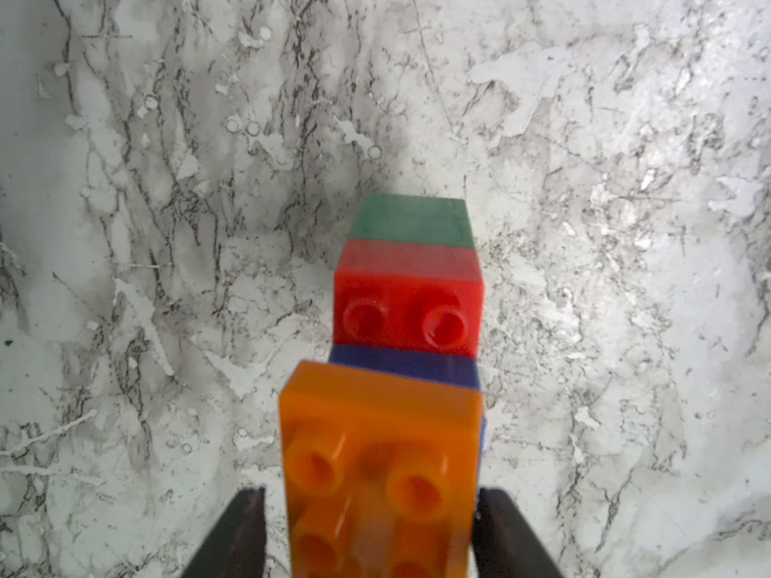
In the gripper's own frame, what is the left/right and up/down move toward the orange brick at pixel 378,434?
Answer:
0.2 centimeters right / 2.5 centimeters up
